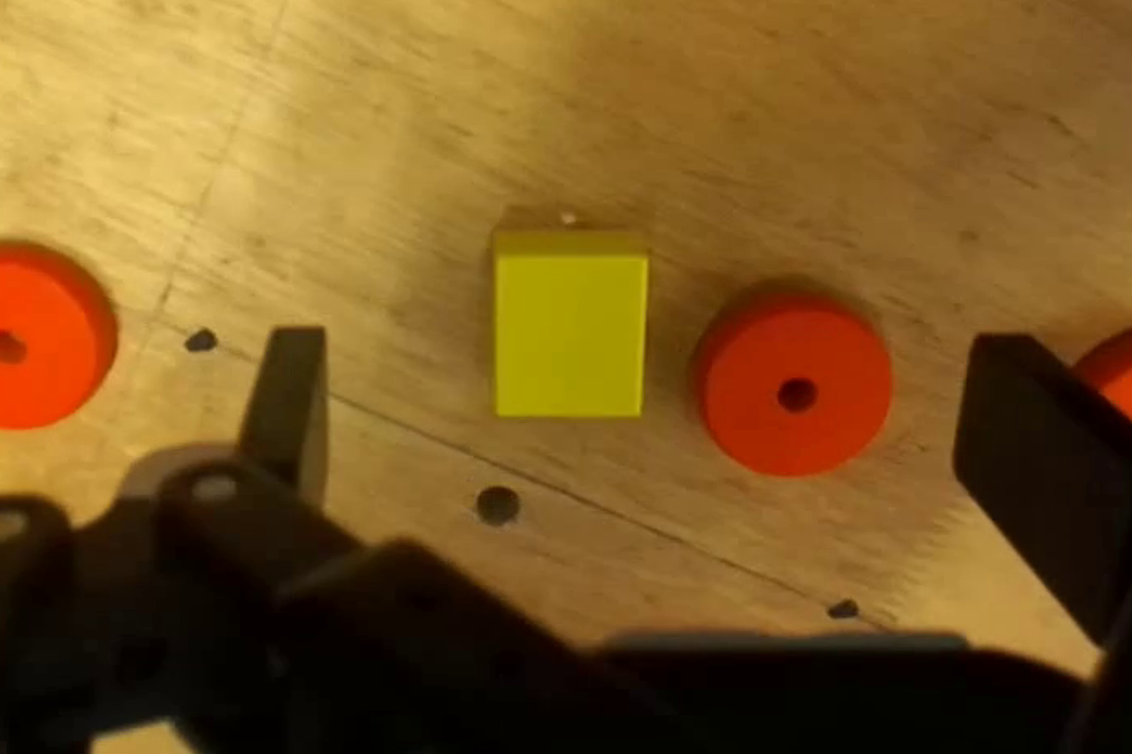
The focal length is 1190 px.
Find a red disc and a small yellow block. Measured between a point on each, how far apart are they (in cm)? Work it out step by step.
Red disc: at (13, 312), depth: about 22.6 cm
Small yellow block: at (570, 271), depth: about 21.2 cm
Gap in the image plane: about 10.4 cm
Depth gap = 22.6 - 21.2 = 1.4 cm
Straight-line distance = sqrt(gap in the image plane^2 + depth gap^2) = sqrt(10.4^2 + 1.4^2) = 10.5 cm
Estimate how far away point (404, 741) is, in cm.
8.4
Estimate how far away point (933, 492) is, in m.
0.24
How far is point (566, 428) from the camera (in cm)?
23.9
